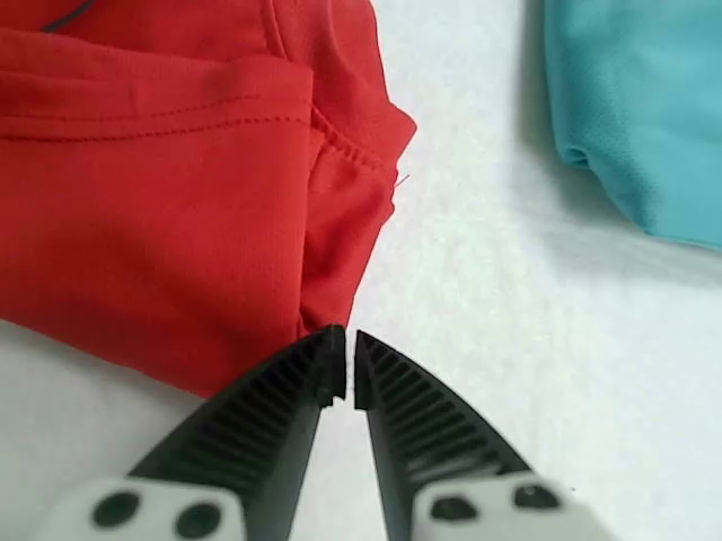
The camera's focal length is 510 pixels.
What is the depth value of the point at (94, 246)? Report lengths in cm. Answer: 12.0
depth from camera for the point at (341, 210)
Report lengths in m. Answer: 0.140
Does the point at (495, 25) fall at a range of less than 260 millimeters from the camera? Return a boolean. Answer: true
